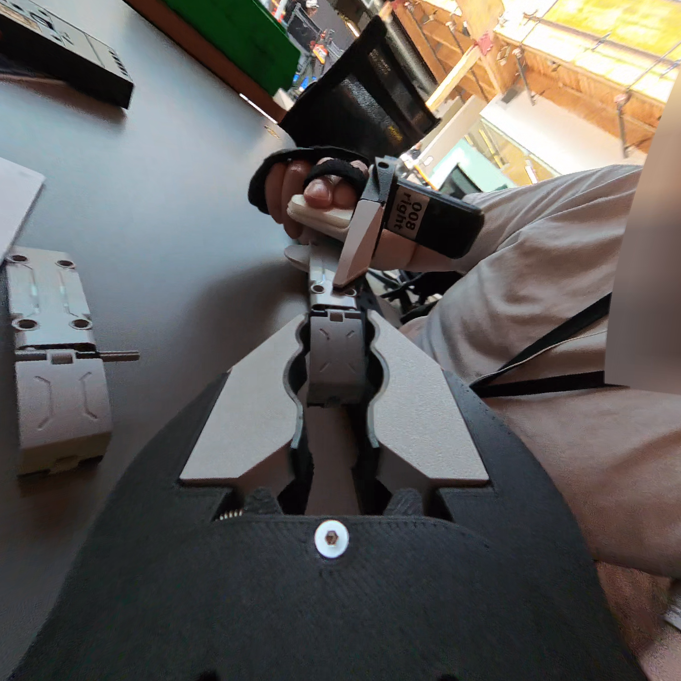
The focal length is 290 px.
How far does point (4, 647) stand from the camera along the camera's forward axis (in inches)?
3.31

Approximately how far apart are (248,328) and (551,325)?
0.286 m

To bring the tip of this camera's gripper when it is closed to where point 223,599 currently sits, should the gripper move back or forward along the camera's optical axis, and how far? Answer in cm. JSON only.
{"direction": "back", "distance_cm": 10.9}

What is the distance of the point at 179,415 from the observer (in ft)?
0.261

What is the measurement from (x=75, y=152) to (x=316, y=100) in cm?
83.7

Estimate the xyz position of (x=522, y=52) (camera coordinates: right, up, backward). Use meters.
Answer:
(3.067, 4.837, -4.802)

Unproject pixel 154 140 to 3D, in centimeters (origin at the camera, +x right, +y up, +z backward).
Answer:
(-18.5, 19.8, -28.4)

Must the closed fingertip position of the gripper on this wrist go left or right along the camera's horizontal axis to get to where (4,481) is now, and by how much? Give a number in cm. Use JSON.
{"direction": "left", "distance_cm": 11.9}

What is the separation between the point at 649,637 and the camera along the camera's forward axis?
0.679 ft

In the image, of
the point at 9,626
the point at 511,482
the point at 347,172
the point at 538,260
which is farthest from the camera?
the point at 538,260

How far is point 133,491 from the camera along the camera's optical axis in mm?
61

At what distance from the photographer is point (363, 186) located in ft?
0.623

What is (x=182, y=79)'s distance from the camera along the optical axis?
1.370 ft

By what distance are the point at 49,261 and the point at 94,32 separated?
0.388m

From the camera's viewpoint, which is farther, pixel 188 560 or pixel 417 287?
pixel 417 287

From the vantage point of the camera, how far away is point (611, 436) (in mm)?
235

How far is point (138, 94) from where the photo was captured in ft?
1.028

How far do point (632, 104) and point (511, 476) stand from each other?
6.097 m

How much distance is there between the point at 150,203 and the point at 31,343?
0.546 ft

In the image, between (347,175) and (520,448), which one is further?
(347,175)

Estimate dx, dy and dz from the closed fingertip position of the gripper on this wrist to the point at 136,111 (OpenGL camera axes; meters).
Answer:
(-0.208, 0.220, -0.140)

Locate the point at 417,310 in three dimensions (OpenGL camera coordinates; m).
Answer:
(0.290, 0.112, -1.071)

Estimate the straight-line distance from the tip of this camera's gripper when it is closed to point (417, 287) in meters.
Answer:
2.103

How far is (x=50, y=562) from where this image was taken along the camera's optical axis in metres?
0.098

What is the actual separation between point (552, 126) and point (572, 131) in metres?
0.350

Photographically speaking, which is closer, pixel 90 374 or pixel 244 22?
pixel 90 374

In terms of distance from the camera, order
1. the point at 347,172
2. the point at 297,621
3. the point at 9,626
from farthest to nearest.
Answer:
the point at 347,172, the point at 9,626, the point at 297,621
